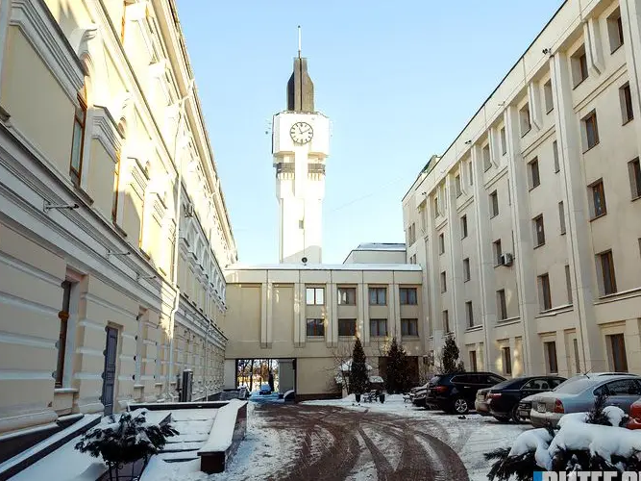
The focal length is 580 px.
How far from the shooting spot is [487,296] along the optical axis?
3239cm

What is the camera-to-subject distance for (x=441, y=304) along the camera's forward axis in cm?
4191

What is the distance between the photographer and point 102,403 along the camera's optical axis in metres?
12.7

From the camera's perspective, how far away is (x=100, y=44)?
1191 cm

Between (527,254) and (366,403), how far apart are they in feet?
40.8

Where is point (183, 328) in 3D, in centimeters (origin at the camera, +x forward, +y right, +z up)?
(2392, -554, -356)

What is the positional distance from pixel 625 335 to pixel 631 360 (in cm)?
89

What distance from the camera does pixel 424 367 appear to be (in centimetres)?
4501

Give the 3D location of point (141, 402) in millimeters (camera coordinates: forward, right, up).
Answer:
(15936, -4784, -4349)

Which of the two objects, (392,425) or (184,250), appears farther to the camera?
(184,250)

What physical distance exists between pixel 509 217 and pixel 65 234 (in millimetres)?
24851

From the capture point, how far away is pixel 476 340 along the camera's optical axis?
34619 millimetres

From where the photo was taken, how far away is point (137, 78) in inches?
587

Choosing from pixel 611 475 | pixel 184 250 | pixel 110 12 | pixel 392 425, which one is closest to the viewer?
pixel 611 475

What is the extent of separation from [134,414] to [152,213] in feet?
32.5

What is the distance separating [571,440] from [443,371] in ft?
106

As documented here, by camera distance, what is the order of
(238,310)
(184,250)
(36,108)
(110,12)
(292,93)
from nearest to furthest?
(36,108)
(110,12)
(184,250)
(238,310)
(292,93)

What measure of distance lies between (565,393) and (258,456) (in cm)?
721

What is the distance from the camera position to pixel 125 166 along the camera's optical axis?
47.5 feet

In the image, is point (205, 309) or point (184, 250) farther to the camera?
point (205, 309)

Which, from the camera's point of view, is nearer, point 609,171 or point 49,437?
point 49,437

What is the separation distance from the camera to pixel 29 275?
8.69 metres

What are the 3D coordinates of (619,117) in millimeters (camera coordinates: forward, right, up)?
(20465, 10755, 4409)
